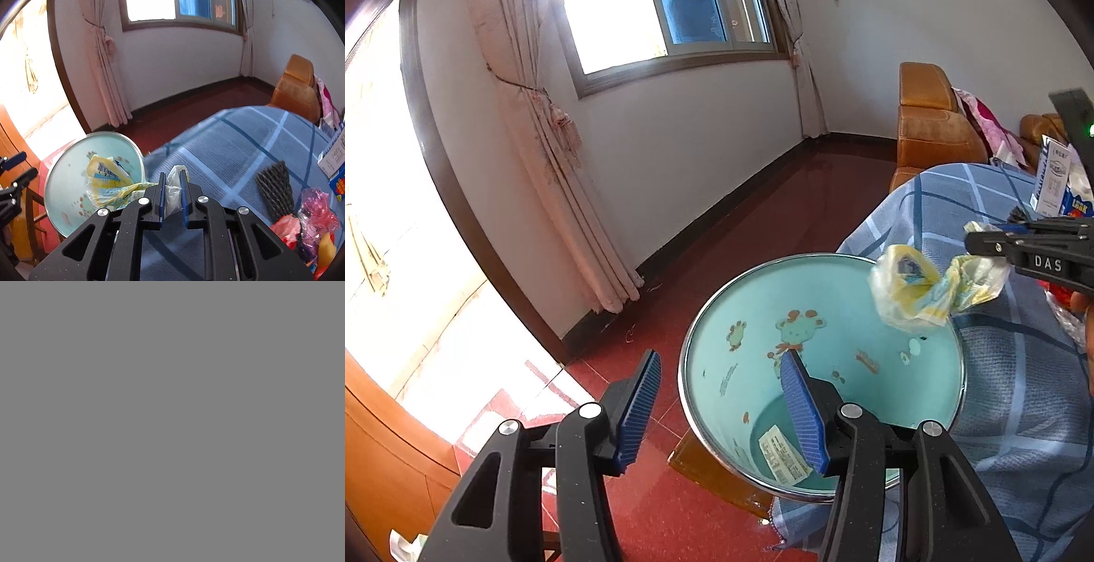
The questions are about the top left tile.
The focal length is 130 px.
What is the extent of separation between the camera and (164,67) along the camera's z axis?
1135mm

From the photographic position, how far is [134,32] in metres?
0.77

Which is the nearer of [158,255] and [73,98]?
[158,255]

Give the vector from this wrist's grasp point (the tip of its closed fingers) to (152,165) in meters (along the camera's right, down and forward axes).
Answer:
(-0.027, -0.001, 0.065)

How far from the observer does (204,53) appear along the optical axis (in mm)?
1278

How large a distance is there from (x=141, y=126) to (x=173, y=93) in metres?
0.51

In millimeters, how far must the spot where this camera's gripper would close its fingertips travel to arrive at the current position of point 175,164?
50

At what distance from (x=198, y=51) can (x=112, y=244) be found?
63.66 inches

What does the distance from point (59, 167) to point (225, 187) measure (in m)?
0.32

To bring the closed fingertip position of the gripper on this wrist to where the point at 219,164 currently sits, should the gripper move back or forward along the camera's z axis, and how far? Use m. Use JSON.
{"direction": "forward", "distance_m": 0.045}

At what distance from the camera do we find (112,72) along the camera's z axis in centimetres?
77.7

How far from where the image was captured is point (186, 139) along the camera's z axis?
0.698ft

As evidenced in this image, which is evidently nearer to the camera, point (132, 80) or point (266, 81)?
point (132, 80)

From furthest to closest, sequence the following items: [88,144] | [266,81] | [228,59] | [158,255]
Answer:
[266,81], [228,59], [88,144], [158,255]

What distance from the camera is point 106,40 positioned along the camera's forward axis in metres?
0.60

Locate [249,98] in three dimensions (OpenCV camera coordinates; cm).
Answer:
(112.4, -62.5, 159.5)

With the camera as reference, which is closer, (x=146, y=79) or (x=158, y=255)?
(x=158, y=255)

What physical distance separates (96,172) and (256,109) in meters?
0.34

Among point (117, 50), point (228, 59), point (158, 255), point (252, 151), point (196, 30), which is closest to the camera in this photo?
point (158, 255)

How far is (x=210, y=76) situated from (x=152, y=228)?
183.2cm

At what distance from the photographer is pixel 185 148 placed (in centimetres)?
19.4

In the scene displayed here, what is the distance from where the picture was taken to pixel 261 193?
140mm

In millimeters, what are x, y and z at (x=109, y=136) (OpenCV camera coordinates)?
(-126, -12, 254)

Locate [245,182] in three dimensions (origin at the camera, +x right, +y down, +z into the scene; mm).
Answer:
(101, 55, 154)

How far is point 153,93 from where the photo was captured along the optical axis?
1.26 metres

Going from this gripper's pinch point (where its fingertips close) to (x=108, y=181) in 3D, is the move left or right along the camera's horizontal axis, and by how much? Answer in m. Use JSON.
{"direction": "left", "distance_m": 0.070}

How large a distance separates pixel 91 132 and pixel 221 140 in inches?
46.57
